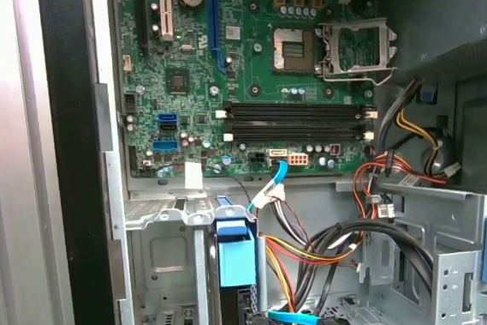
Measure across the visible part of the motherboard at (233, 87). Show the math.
Physical size ≈ 24.6 cm
Edge pixels: (122, 87), (373, 87)
Apparent size = 373 - 122 = 251 px
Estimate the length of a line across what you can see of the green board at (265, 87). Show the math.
Physical size ≈ 24.3 cm
Edge pixels: (123, 87), (371, 87)
Apparent size = 371 - 123 = 248 px
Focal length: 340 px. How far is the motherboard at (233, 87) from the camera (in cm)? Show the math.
Depth = focal length * physical size / apparent size = 340 * 24.6 / 251 = 33.3 cm
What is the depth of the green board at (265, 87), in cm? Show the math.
Depth = focal length * physical size / apparent size = 340 * 24.3 / 248 = 33.3 cm
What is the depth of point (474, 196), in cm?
23.4
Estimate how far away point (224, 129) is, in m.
0.306
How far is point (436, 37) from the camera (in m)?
0.271
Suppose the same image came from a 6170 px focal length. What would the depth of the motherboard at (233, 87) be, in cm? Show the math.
Depth = focal length * physical size / apparent size = 6170 * 24.6 / 251 = 604.7 cm
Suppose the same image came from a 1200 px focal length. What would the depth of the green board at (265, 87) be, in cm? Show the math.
Depth = focal length * physical size / apparent size = 1200 * 24.3 / 248 = 117.6 cm
